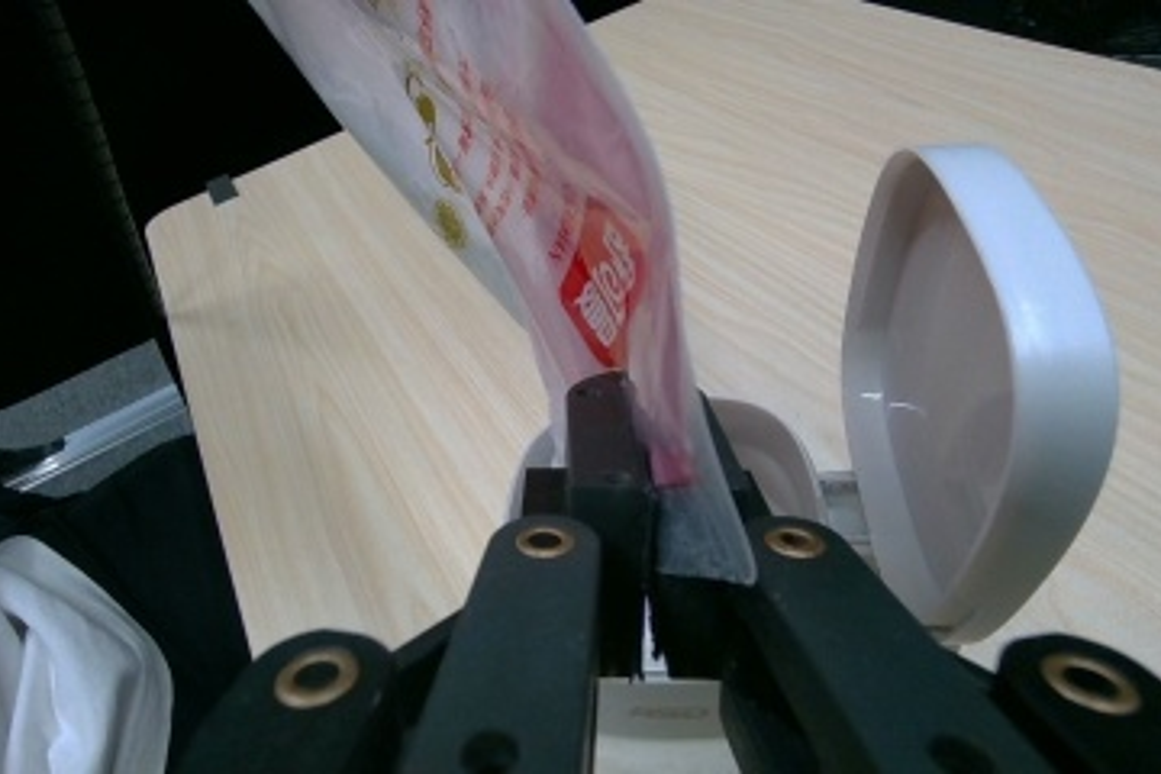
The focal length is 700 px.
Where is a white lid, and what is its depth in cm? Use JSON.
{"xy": [940, 330], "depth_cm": 12.9}
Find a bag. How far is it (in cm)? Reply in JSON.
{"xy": [517, 214], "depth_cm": 12.0}
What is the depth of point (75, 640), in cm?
32.5
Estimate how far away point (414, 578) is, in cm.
28.7
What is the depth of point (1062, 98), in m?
0.430
